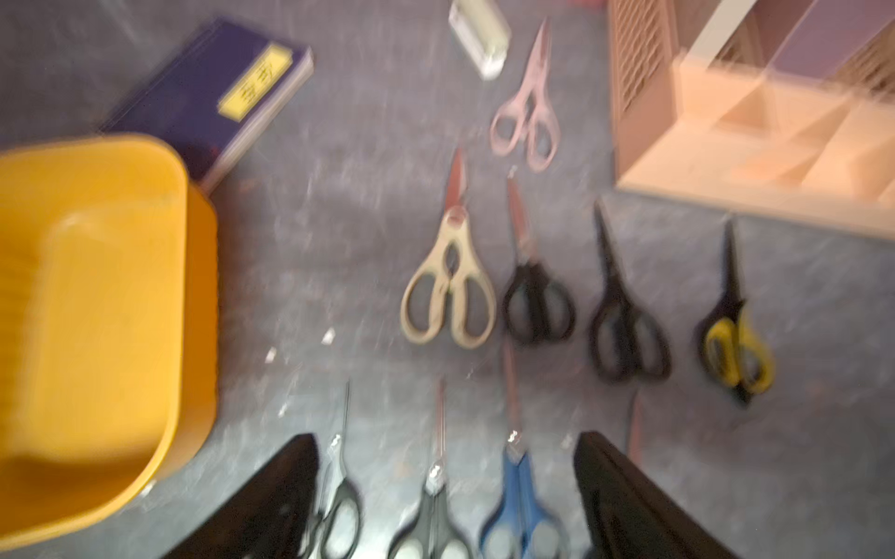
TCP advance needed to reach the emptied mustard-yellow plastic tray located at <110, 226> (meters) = 0.21
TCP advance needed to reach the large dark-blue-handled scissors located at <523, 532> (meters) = 0.07
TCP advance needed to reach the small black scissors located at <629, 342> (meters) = 0.17
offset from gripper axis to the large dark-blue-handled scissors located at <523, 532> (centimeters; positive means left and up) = [-6, -19]
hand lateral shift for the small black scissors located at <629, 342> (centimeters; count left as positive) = -17
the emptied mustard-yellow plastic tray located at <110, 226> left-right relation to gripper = left
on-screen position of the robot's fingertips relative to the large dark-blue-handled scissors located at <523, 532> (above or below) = above
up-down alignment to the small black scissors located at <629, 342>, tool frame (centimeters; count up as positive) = -9
